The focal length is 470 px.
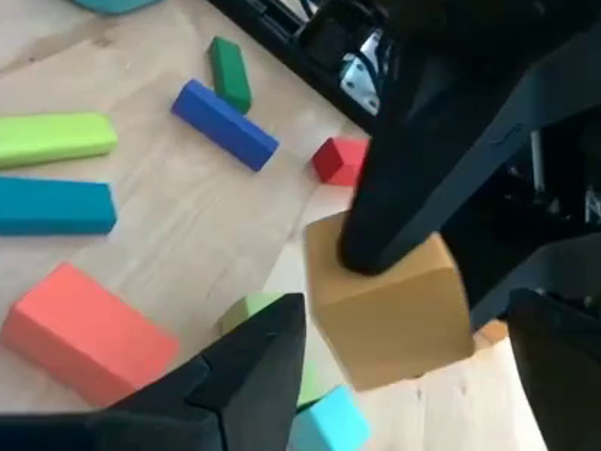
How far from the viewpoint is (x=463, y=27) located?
0.115 meters

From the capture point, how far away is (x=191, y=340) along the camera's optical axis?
0.254 metres

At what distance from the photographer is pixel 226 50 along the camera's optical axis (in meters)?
0.406

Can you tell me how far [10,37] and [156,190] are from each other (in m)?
0.125

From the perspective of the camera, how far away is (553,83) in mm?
101

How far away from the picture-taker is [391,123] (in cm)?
11.0

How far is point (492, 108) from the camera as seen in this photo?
0.317 feet

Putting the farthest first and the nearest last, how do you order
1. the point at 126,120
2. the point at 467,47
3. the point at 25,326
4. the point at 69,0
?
1. the point at 69,0
2. the point at 126,120
3. the point at 25,326
4. the point at 467,47

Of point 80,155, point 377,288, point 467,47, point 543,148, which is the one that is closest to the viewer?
point 377,288

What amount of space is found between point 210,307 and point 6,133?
0.132 meters

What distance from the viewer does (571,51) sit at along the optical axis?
0.319 feet

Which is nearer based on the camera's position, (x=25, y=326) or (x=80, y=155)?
(x=25, y=326)

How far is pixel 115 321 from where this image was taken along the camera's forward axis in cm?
20.7

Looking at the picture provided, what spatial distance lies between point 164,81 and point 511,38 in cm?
30.0

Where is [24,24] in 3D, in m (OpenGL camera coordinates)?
(-0.170, 0.125, -0.315)

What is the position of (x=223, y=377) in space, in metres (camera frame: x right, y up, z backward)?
(-0.011, -0.021, -0.068)

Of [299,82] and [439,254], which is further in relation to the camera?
[299,82]

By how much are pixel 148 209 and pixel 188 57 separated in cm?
16.5

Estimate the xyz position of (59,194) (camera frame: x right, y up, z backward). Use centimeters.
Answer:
(-11.6, 1.5, -24.4)

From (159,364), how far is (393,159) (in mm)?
150

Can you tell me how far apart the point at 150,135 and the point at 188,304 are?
0.122 meters

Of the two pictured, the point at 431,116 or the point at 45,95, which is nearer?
the point at 431,116

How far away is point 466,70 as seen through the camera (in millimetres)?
116
